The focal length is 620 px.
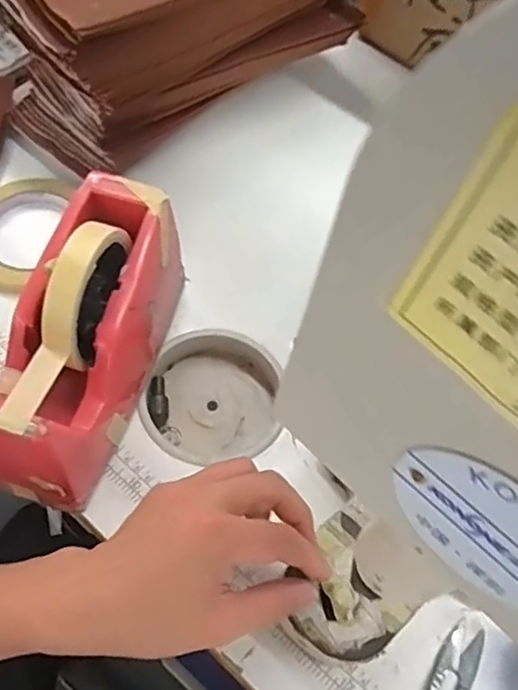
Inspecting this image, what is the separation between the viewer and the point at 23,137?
1.742 feet

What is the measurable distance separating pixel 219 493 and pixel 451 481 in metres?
0.204

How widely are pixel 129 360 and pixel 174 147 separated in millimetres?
223

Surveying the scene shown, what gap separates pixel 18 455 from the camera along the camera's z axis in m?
0.337

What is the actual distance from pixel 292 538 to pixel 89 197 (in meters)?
0.248

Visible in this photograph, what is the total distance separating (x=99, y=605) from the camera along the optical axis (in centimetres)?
30.0

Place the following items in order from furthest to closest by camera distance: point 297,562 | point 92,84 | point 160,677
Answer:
1. point 160,677
2. point 92,84
3. point 297,562

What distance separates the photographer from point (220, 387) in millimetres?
466

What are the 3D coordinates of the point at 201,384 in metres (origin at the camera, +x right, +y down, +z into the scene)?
(-0.044, 0.031, 0.468)

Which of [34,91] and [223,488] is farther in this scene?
[34,91]

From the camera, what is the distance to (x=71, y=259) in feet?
1.133

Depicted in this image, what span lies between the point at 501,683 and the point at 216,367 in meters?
0.278

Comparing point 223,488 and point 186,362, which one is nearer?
point 223,488

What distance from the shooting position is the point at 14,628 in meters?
0.299

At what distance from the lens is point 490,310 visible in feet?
0.354

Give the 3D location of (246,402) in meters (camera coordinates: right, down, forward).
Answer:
(-0.010, 0.044, 0.466)

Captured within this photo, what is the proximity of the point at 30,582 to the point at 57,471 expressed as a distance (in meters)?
0.065

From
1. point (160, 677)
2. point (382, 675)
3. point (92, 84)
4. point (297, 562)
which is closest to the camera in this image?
point (297, 562)

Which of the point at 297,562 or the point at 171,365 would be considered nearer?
the point at 297,562

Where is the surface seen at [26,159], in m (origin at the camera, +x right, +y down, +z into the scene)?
(-0.195, -0.153, 0.525)

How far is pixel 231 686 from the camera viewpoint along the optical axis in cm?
89.6

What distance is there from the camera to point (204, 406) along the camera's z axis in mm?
460

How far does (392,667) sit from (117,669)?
688 mm
